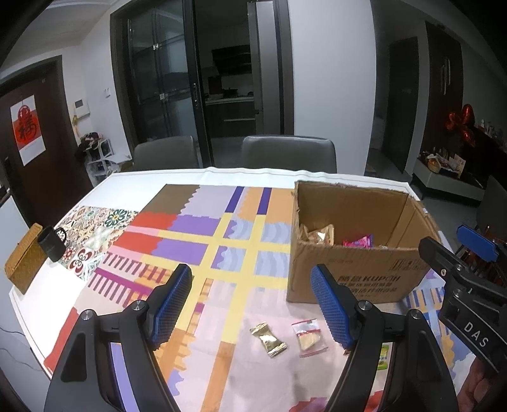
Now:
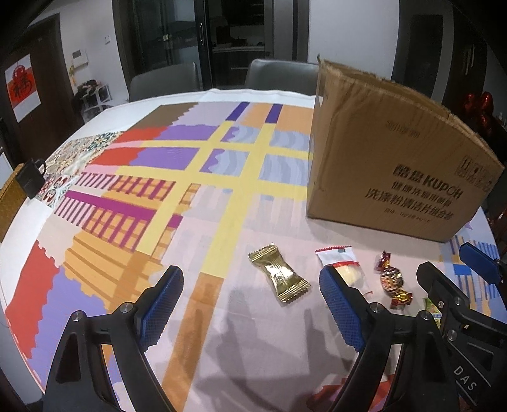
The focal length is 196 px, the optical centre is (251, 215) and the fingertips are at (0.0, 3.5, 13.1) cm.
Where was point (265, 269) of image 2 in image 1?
[260, 338]
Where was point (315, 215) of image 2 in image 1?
[292, 300]
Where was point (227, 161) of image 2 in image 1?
[230, 258]
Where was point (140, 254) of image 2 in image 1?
[178, 330]
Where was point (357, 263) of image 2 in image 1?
[319, 330]
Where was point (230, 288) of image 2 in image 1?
[239, 349]
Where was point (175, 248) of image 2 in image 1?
[202, 326]
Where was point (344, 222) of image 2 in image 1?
[311, 303]
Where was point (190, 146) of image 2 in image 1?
[200, 242]
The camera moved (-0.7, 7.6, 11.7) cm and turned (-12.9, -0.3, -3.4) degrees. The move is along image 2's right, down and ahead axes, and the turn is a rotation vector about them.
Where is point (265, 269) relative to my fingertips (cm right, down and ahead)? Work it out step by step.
In image 1: (260, 338)
Lens distortion: too large to triangulate
Depth ≈ 17.3 cm
Right of the camera = (x − centre x) × depth / focal length = (265 − 251) × 17.3 / 196 = 1.2 cm
Down from the camera = (y − centre y) × depth / focal length = (269 − 215) × 17.3 / 196 = 4.8 cm
From the fingertips = (right, down, depth) − fingertips = (1.2, 4.8, 17.3) − (0.0, 3.5, 13.1) = (1.2, 1.3, 4.2) cm
Is that point where the fingertips would close? no
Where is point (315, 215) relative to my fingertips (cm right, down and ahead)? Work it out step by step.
In image 1: (292, 300)
Lens distortion: too large to triangulate
Depth ≈ 20.4 cm
Right of the camera ≈ 7.0 cm
Down from the camera ≈ 0.0 cm
From the fingertips = (right, down, depth) − fingertips = (7.0, 0.0, 20.4) − (0.0, 3.5, 13.1) = (7.0, -3.5, 7.3) cm
Is that point where the fingertips would close? no
